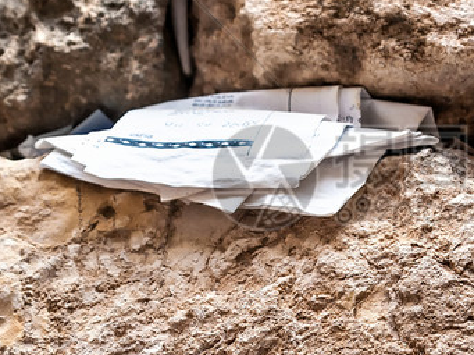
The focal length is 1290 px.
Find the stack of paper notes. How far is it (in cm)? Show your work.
Location: (249, 146)
Endpoints: (45, 160), (435, 135)
Apparent size = sqrt((435 - 45)^2 + (160 - 135)^2) = 391 px
Real size: about 16.4 cm
Distance = focal length * real size / apparent size = 1290 * 16.4 / 391 = 54.1 cm
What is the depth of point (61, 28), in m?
0.59
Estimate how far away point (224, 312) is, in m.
0.51
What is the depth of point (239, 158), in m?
0.53
